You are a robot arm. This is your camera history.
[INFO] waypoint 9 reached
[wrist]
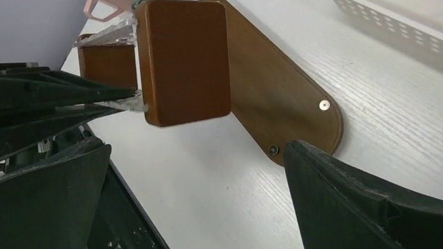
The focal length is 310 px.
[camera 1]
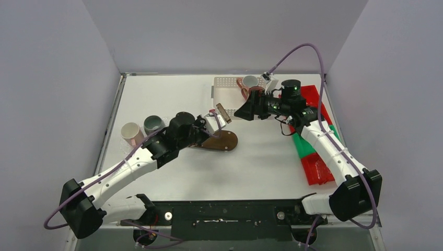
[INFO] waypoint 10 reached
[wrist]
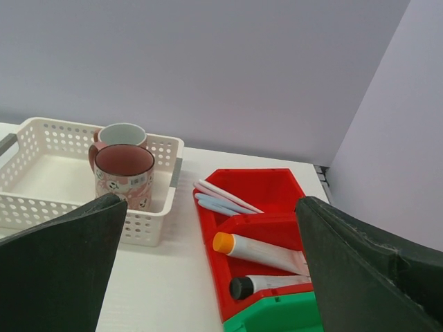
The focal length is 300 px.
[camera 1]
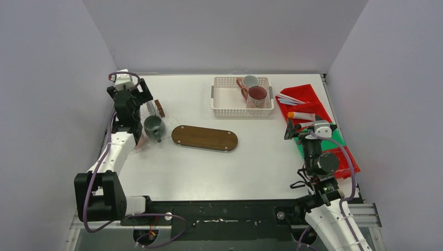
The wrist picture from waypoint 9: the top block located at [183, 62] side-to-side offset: Left: 0.3 in.
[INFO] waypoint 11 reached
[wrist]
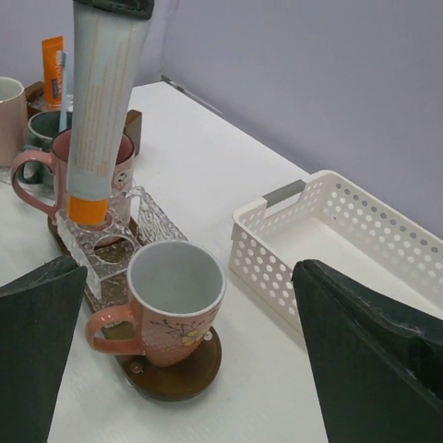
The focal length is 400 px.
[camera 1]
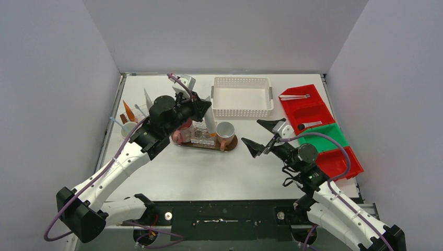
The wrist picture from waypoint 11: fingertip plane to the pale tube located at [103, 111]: 4.9 in.
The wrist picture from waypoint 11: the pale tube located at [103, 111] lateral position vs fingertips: Left: 2.1 in.
